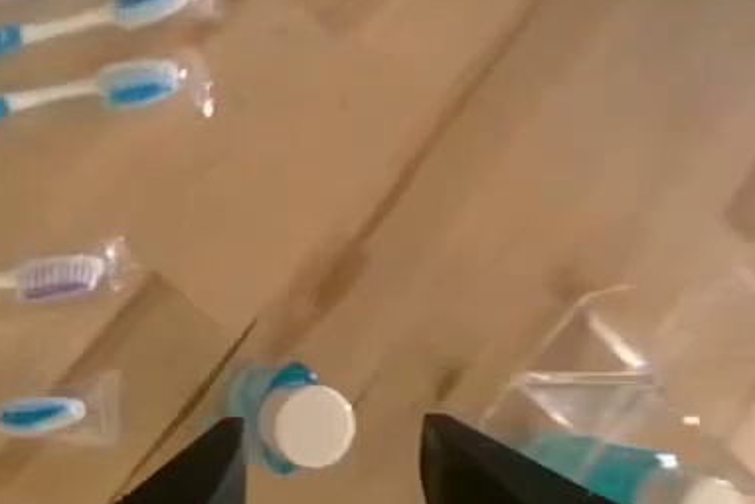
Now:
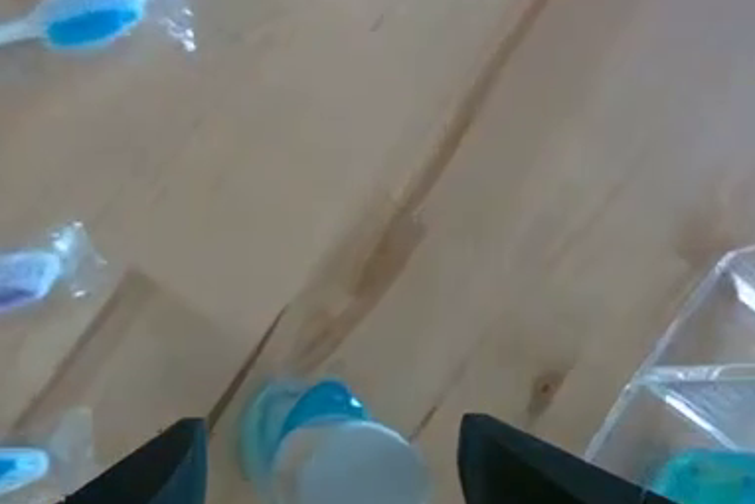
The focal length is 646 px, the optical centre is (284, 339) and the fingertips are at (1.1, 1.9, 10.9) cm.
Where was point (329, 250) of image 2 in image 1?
[298, 269]
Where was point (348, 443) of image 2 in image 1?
[314, 399]
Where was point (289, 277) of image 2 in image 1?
[267, 286]
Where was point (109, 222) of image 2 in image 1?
[141, 236]
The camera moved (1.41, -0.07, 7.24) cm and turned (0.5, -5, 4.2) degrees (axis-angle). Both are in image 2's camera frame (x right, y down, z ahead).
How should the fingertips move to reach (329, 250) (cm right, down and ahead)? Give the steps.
In image 1: (298, 269)
Lens distortion: small
Without the rotation = (298, 269) rotated by (-0.5, 5, -4.2) degrees = (350, 271)
Disparity in x = 350 - 329 = 21 px
Pixels from centre = 350 - 284 = 66 px
Depth = (focal length · move right - pixels from centre · move ahead) / disparity = (646 · 1.41 - 66 · 7.24) / 21 = (910.86 - 477.84) / 21 = 433.02 / 21 = 20.6 cm
Right of the camera = (x - centre x) · depth / focal length = (329 - 284) · 20.6 / 646 = 1.4 cm
Down from the camera = (y - centre y) · depth / focal length = (250 - 339) · 20.6 / 646 = -2.8 cm
From the fingertips = (right, down, depth) - fingertips = (1.4, -2.8, 20.6) - (1.1, 1.9, 10.9) = (0.3, -4.7, 9.7) cm
If I closed now, would that point be between the fingertips? no
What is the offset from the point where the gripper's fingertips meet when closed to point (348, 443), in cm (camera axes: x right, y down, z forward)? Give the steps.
In image 1: (314, 399)
Lens distortion: small
Without the rotation = (314, 399) rotated by (-0.5, 5, -4.2) degrees = (375, 401)
Disparity in y = 401 - 443 = -42 px
Pixels from centre = 401 - 339 = 62 px
Depth = (focal length · move down - pixels from centre · move ahead) / disparity = (646 · (-0.07) - 62 · 7.24) / (-42) = (-45.22 - 448.88) / (-42) = -494.1 / (-42) = 11.8 cm
Right of the camera = (x - centre x) · depth / focal length = (348 - 284) · 11.8 / 646 = 1.2 cm
Down from the camera = (y - centre y) · depth / focal length = (443 - 339) · 11.8 / 646 = 1.9 cm
From the fingertips = (right, down, depth) - fingertips = (1.2, 1.9, 11.8) - (1.1, 1.9, 10.9) = (0.1, 0.0, 0.9) cm
If I closed now, would that point be between the fingertips? maybe
